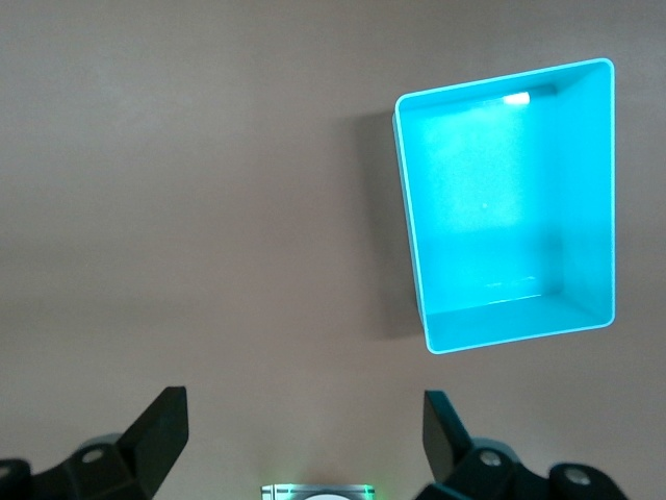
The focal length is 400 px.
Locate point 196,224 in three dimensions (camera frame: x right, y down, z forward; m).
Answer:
(-0.202, -0.039, 0.583)

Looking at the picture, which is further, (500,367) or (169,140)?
(500,367)

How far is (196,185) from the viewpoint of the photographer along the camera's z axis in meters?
0.571

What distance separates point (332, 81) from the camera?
1.768 feet

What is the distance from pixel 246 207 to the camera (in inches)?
22.73

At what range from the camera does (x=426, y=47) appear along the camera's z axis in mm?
528

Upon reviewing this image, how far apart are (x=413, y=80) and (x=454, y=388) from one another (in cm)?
46.5

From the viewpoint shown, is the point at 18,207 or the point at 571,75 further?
the point at 18,207

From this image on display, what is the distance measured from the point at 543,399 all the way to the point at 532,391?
0.083ft

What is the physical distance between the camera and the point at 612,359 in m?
0.627

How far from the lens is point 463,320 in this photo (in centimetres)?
57.7

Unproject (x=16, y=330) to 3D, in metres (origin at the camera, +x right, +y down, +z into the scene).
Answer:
(-0.499, 0.123, 0.623)

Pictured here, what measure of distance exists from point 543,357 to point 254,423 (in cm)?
47.4

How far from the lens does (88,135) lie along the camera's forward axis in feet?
1.825

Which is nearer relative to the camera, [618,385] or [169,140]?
[169,140]

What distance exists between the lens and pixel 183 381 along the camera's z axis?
640 millimetres

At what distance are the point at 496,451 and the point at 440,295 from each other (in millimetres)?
510

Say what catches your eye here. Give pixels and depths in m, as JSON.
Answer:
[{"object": "bin", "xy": [411, 228], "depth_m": 0.528}]
